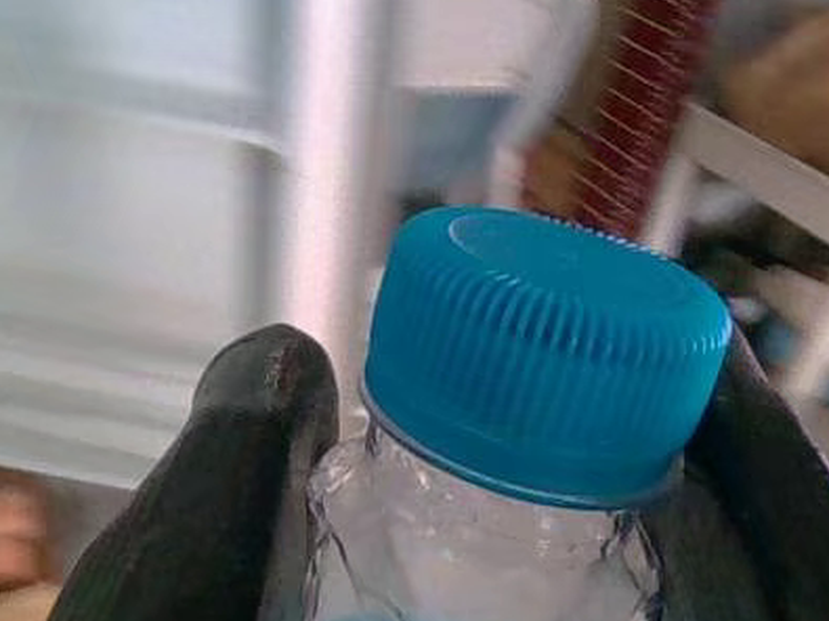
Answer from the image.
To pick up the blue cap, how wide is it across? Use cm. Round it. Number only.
3
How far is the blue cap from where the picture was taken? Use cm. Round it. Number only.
6
